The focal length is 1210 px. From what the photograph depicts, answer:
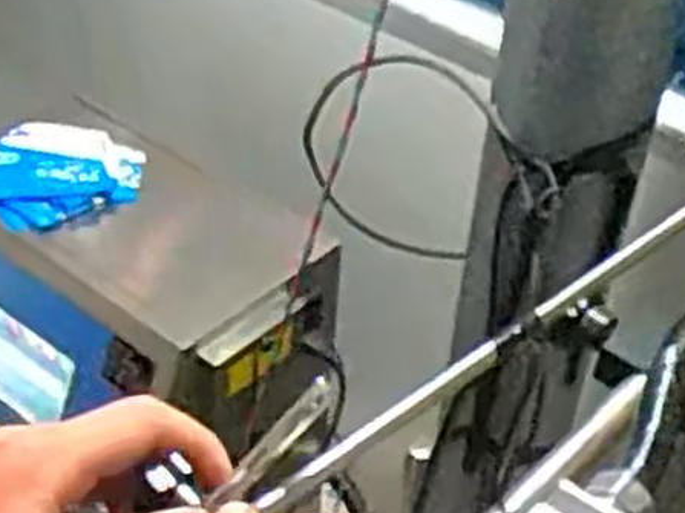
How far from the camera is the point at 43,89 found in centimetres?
177.6

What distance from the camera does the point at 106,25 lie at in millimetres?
1604

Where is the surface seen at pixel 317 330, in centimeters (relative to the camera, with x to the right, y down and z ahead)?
(-2.4, 7.2, 117.0)

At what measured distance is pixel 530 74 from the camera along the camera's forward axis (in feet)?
2.871

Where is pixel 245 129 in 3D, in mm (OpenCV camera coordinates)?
(-121, -157, 1520)

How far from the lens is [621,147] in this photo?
83.7 cm

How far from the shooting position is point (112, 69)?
5.475 feet

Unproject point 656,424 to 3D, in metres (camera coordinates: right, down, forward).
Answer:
(0.144, 0.078, 0.557)

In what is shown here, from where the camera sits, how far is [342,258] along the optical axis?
1.131 meters

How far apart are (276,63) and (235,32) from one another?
62 millimetres

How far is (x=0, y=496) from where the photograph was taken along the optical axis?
333 millimetres

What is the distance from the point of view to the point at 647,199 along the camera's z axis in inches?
39.67

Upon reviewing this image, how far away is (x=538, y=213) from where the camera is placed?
33.48 inches
